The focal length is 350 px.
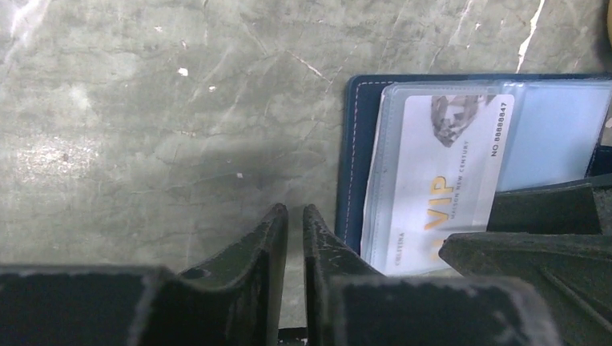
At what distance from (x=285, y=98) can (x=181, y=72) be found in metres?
0.039

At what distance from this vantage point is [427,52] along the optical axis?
0.147 m

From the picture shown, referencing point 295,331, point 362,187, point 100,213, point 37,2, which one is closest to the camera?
point 37,2

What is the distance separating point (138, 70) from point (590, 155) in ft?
0.730

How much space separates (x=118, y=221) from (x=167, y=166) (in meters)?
0.029

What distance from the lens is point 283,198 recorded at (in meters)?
0.151

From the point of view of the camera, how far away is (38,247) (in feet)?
0.418

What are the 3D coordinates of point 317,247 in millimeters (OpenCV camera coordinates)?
(3, 20, 95)

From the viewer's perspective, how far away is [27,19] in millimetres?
103

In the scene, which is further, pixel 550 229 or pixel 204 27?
pixel 550 229

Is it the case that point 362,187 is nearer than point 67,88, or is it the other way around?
point 67,88

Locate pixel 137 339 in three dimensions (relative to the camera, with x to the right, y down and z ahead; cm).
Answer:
(-1.5, 1.4, 3.0)

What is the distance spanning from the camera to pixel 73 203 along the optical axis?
0.126 m

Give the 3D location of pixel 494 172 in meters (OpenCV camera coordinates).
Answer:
(0.090, 0.000, 0.164)

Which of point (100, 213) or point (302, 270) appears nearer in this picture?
point (100, 213)

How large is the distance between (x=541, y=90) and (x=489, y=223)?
0.224ft

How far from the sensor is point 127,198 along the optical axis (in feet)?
0.429

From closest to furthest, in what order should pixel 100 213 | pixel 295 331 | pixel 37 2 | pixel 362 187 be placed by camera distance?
pixel 37 2 → pixel 100 213 → pixel 362 187 → pixel 295 331

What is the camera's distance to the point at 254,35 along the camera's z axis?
124 millimetres

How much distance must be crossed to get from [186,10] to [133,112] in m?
0.039

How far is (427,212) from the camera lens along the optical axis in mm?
162

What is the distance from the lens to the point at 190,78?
4.81 inches
